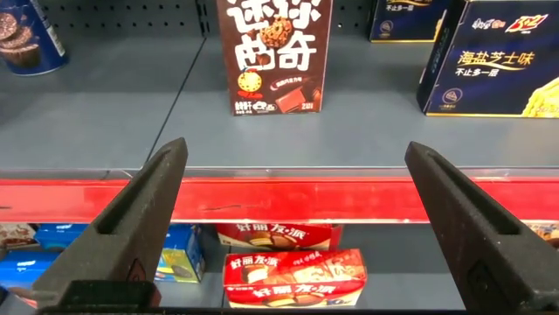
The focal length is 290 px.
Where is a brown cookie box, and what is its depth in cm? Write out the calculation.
Location: (275, 53)
Endpoints: (224, 57), (327, 57)
Span in pixels = 327 − 224 = 103 px
Real span ≈ 9.1 cm
Depth = focal length × real span ÷ span in pixels = 290 × 9.1 ÷ 103 = 25.6 cm
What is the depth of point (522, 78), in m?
0.256
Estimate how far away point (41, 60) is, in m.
0.355
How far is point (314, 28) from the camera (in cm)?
23.6
